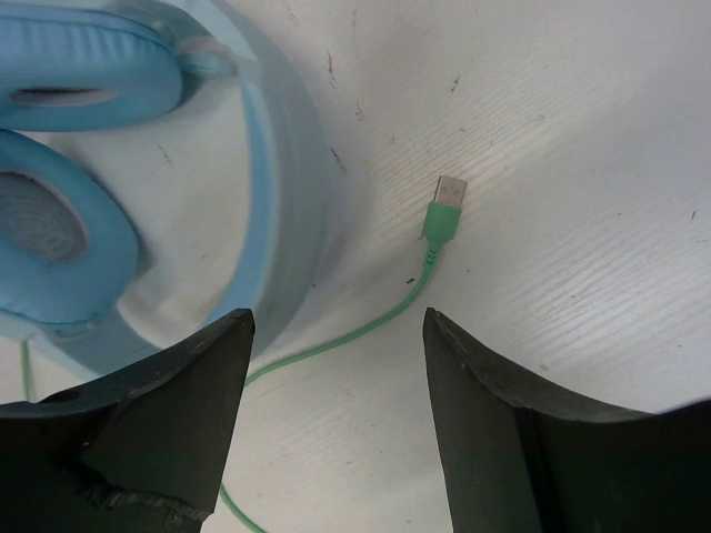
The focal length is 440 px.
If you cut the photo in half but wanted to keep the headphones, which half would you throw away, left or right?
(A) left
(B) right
B
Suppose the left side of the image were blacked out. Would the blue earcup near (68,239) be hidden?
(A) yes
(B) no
A
